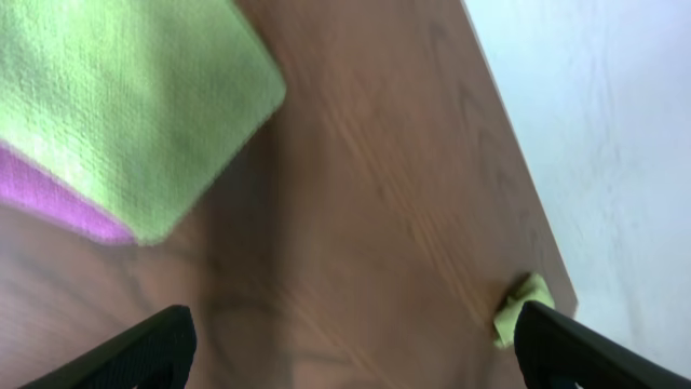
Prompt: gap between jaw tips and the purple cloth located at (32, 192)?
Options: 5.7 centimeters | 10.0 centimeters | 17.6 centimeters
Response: 17.6 centimeters

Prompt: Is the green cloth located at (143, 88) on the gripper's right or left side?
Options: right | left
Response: left

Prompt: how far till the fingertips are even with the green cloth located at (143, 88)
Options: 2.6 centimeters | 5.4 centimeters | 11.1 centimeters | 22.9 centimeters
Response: 11.1 centimeters

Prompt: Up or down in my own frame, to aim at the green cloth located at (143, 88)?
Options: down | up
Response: up

